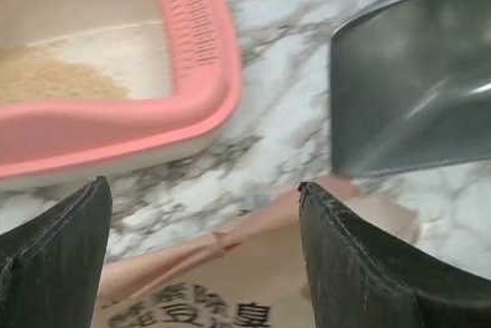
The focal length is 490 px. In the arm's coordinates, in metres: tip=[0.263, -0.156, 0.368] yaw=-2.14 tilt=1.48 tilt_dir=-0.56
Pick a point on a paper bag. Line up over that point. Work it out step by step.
Paper bag: at (203, 326)
Where the gripper would land: (234, 324)
Gap right in the image ~ -0.022 m
Gap up in the image ~ 0.006 m
Image right, in the arm's axes = (cos(yaw), sin(yaw)) = (cos(-2.14), sin(-2.14)) = (-0.539, -0.842)
Image up, in the arm's axes = (-sin(yaw), cos(yaw)) = (0.842, -0.539)
Move = gap right * image right + gap up * image up = -0.022 * (-0.539, -0.842) + 0.006 * (0.842, -0.539) = (0.017, 0.015) m
Target = tip + move = (0.263, -0.156) + (0.017, 0.015) = (0.280, -0.141) m
Distance to move = sqrt(0.017**2 + 0.015**2) = 0.023 m
Lined up before moving (within 0.02 m)? 0.023 >= 0.02, so no
